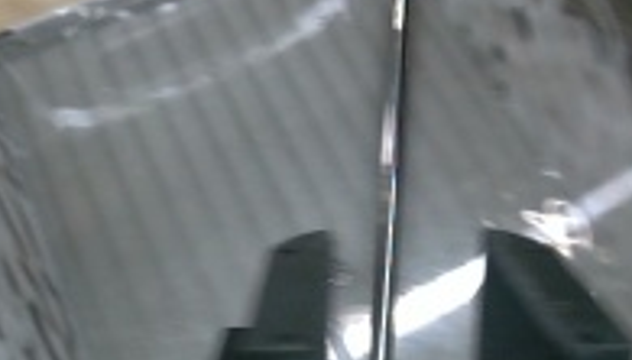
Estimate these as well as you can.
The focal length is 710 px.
How far is the surface at (536, 72) away from the surface at (354, 144)? I need it in cm. Number only. -> 6.4
So how far away from us is the surface at (435, 212) in this picture? I need it in cm. Number only. -> 21.0
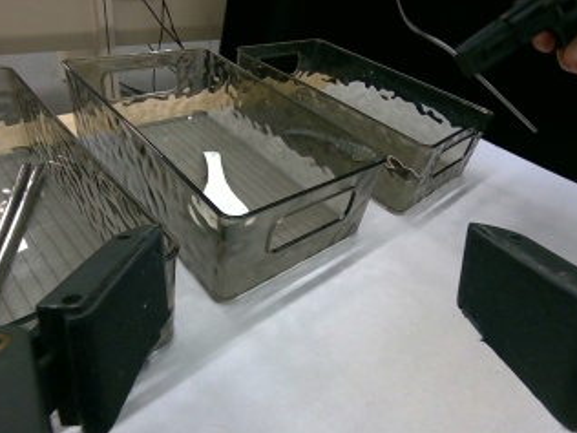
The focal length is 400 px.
How far is the surface at (42, 201) away from the surface at (251, 267)? I need it in cm. Number only. -> 18.2
So how far away from us is the surface at (252, 360) in this picture? I need it in cm. Number only. -> 23.9
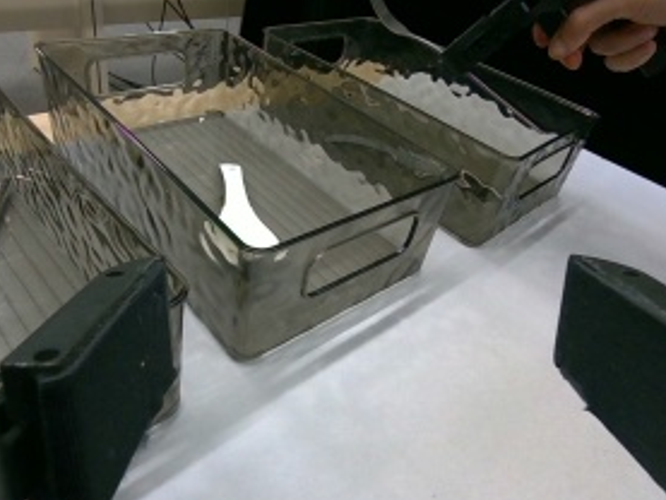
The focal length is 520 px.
How far is the surface at (501, 296) away from the surface at (277, 323)? I need it in cm. Number only. -> 16.3
So how far away from us is the surface at (602, 46) in this picture? I need it in cm. Number only. -> 36.5
